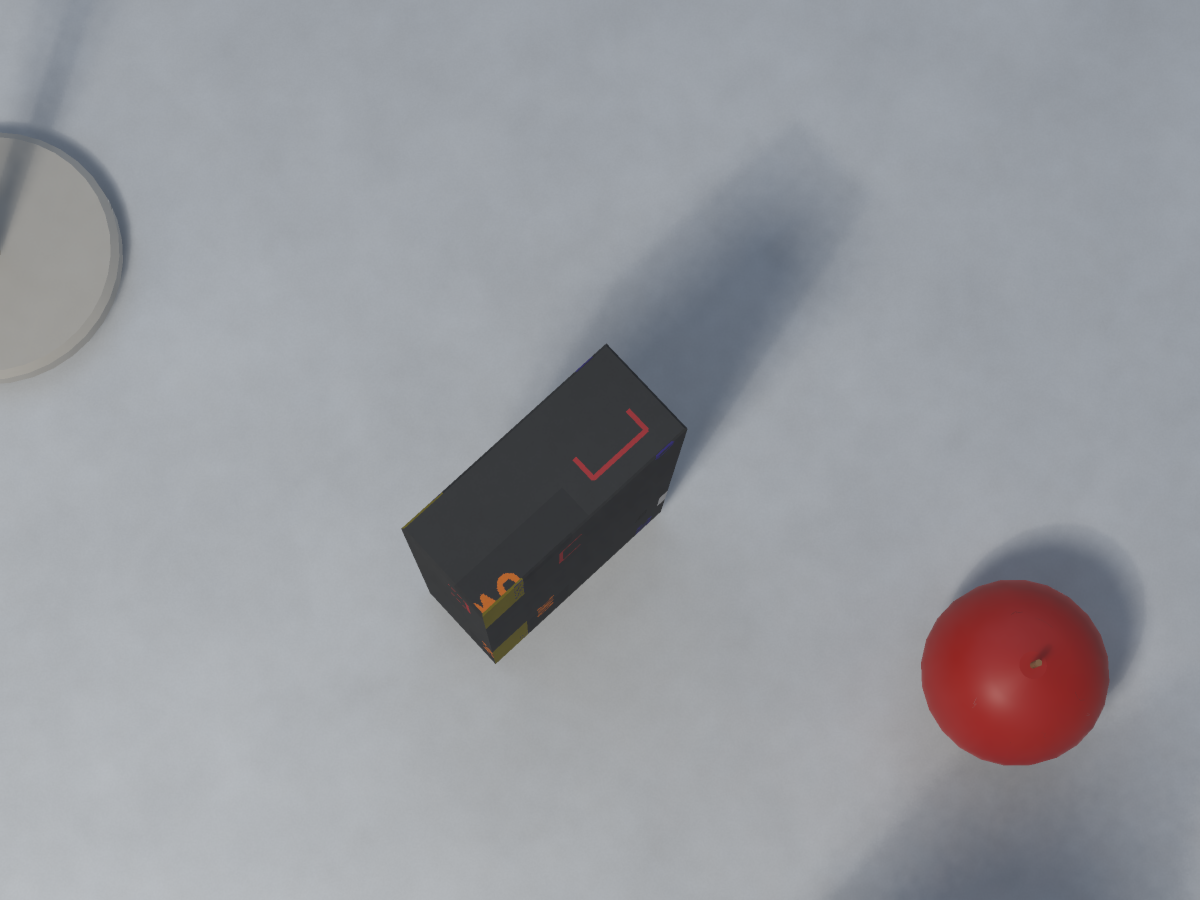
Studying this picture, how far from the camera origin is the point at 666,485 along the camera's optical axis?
2.755ft

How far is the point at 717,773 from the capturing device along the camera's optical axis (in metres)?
0.895

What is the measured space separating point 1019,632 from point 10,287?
1.413 feet

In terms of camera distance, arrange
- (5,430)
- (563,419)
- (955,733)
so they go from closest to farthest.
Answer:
(563,419) < (955,733) < (5,430)

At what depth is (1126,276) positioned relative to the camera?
3.072ft

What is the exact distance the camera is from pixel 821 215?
0.938m

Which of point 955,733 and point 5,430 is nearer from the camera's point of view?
point 955,733

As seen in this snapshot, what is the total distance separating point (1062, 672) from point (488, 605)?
0.801 ft

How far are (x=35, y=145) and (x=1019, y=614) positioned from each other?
1.462ft

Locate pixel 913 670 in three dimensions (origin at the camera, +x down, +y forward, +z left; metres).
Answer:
(0.090, 0.904, -0.128)

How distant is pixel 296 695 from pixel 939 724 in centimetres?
25.8

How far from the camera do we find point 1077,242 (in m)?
0.939

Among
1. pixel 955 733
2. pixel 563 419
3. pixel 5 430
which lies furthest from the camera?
pixel 5 430

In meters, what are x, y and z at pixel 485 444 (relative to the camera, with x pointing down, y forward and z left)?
(-0.002, 0.917, 0.048)

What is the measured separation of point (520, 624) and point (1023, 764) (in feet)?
0.668

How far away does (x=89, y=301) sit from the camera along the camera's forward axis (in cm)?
91.0

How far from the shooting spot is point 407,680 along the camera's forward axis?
35.38 inches

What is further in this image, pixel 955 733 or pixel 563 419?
pixel 955 733

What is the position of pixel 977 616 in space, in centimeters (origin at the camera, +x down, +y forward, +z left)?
(6.4, 85.1, -14.5)

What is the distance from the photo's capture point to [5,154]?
3.020 feet

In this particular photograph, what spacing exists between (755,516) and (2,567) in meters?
0.309

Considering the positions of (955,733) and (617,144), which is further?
(617,144)

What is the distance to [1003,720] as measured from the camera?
84.0 cm
